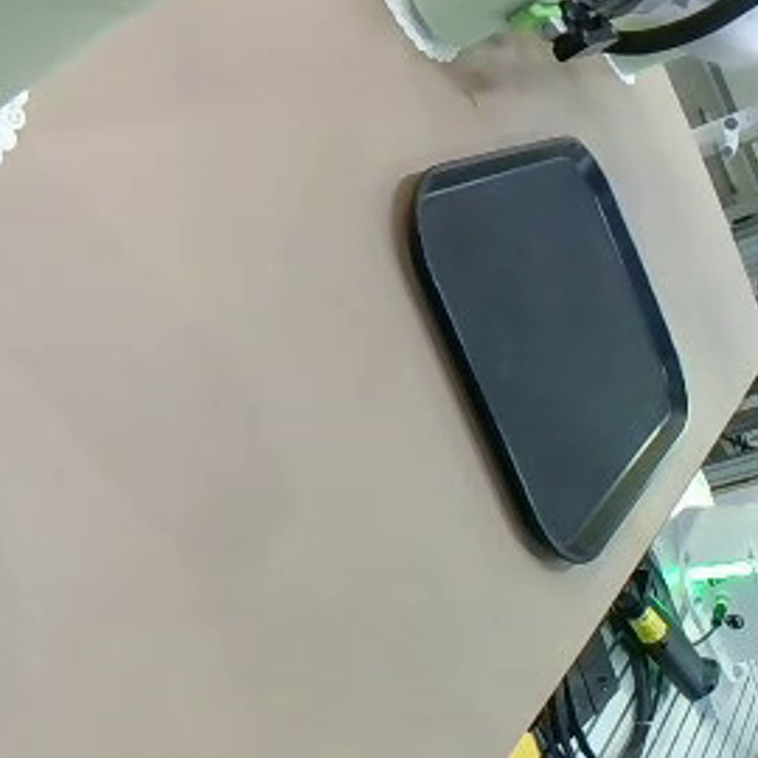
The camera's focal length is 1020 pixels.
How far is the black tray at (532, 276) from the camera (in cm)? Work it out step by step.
Real size ≈ 26.4 cm
Opposite edges: (483, 157), (631, 509)
Size in the image = √((631 - 483)² + (509 - 157)²) = 382 px
Distance = focal length × real size / size in the image = 1020 × 26.4 / 382 = 70.5 cm
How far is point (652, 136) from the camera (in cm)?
103.6
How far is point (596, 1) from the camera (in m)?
0.67
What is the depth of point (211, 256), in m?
0.43
